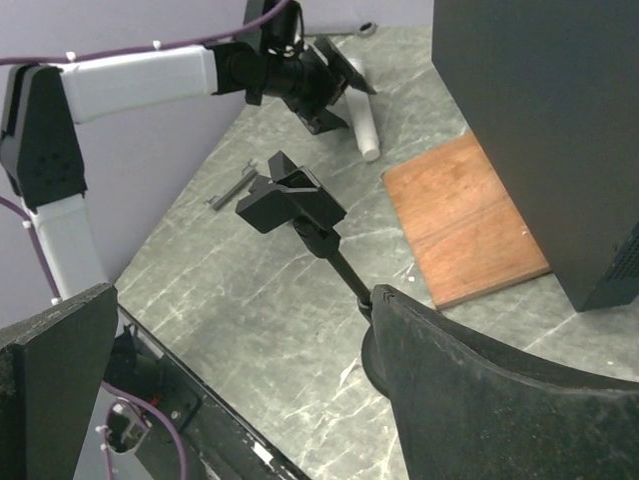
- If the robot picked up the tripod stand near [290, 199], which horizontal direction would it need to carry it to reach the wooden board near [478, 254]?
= right
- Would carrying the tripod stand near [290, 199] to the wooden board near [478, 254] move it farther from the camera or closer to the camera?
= farther
